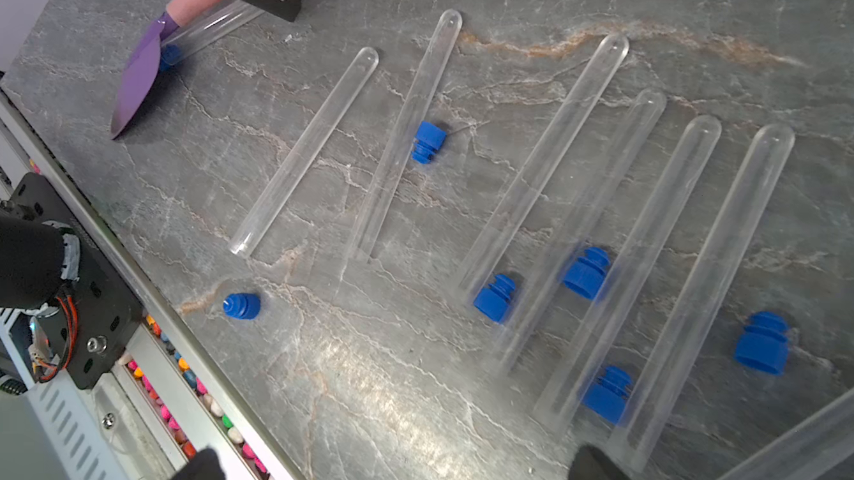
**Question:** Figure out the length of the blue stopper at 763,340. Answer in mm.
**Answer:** 23 millimeters

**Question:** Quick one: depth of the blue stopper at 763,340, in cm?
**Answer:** 17.0 centimeters

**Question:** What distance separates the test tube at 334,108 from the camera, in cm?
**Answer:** 28.0 centimeters

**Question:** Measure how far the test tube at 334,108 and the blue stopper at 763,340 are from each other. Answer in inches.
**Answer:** 9.6 inches

